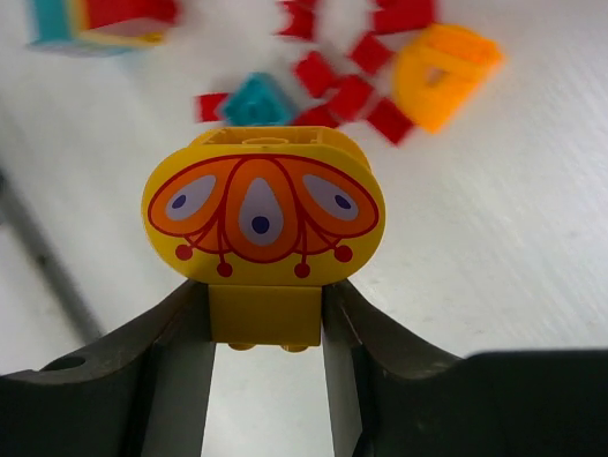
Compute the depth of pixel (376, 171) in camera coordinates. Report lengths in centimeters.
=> The camera is 24.9 cm from pixel (376, 171).
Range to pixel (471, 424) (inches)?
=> 1.5 in, roughly.
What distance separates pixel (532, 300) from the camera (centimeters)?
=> Depth: 23.3 cm.
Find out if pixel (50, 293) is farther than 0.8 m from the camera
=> No.
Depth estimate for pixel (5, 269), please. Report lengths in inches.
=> It's roughly 16.0 in from the lens.
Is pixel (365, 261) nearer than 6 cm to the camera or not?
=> No.
